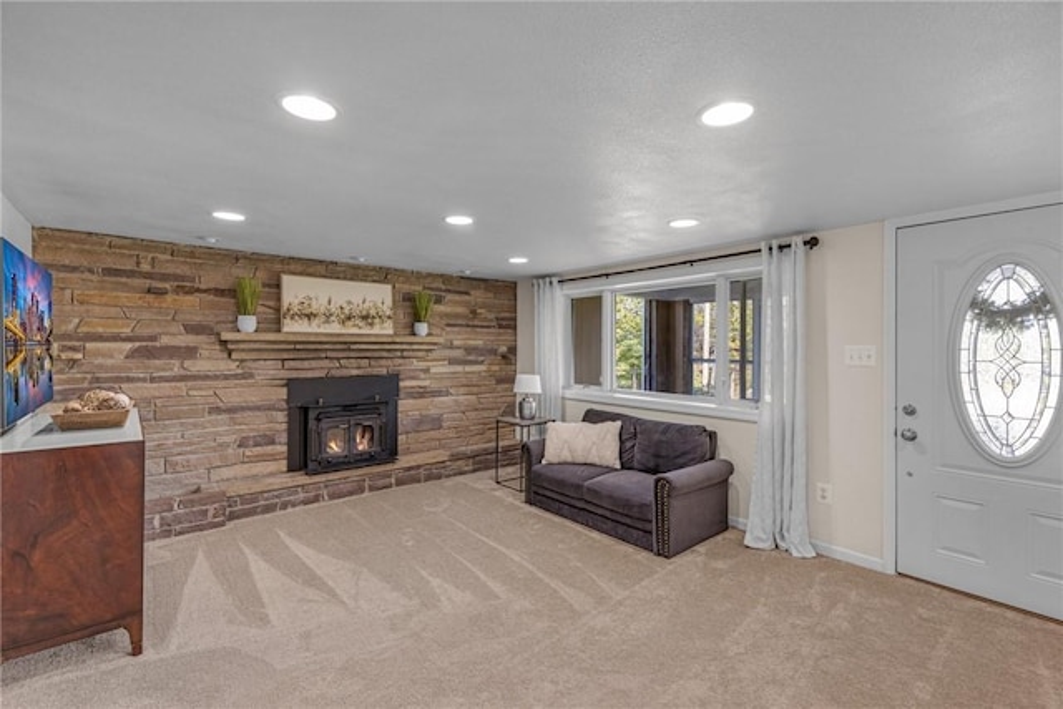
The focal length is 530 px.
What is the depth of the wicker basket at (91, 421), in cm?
256.8
